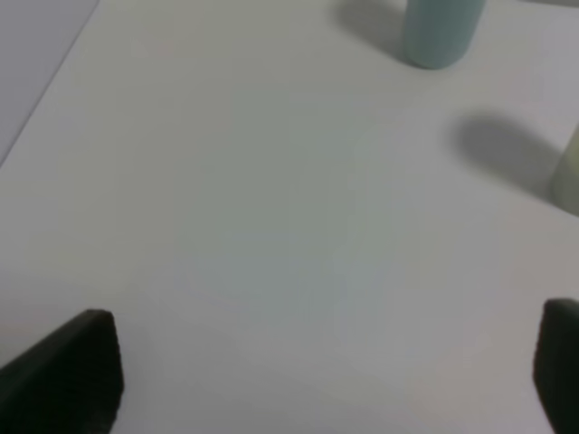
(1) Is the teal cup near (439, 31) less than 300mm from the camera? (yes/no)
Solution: No.
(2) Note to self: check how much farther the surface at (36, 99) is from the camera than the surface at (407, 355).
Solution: 135mm.
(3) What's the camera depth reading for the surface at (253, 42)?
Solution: 499mm.
